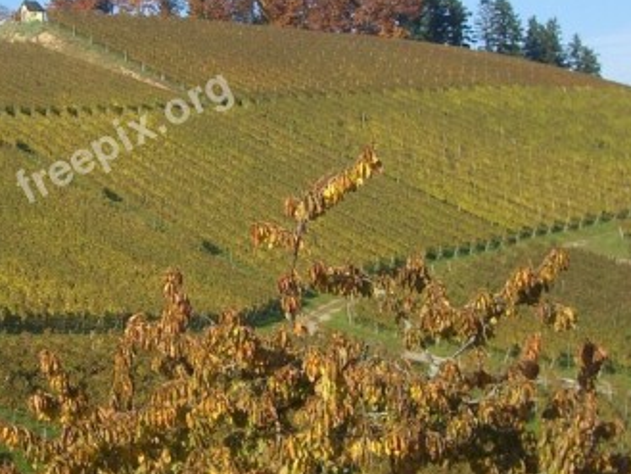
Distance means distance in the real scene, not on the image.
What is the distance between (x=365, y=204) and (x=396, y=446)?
156 ft

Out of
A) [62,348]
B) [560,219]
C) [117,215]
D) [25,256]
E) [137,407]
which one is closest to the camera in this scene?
[137,407]

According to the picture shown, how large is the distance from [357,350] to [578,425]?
159 cm

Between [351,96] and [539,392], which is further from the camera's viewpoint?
[351,96]

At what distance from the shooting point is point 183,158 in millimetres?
58434

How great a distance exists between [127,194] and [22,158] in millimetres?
4547

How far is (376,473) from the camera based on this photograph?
11.1 metres

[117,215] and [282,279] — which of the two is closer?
[282,279]

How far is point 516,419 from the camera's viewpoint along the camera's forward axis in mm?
10440

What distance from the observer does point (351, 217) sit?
54.5 m

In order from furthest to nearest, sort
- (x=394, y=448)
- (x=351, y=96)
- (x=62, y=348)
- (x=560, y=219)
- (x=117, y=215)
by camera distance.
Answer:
(x=351, y=96), (x=560, y=219), (x=117, y=215), (x=62, y=348), (x=394, y=448)

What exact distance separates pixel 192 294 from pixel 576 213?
26137 millimetres

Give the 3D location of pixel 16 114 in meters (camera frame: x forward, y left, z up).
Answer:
(60.21, 12.78, 5.25)

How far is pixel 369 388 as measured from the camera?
987 centimetres

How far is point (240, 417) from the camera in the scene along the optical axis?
10.4 m

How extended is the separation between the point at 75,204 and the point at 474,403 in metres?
39.0

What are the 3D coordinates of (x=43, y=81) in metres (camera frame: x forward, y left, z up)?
(67.72, 13.07, 7.47)

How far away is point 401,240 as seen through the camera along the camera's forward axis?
52986 mm

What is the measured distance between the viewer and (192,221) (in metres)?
50.3

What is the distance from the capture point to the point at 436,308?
1080 centimetres

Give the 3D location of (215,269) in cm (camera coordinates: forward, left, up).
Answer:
(4496, 314, -103)

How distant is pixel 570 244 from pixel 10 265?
26.3 m

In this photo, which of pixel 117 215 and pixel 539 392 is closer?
pixel 539 392
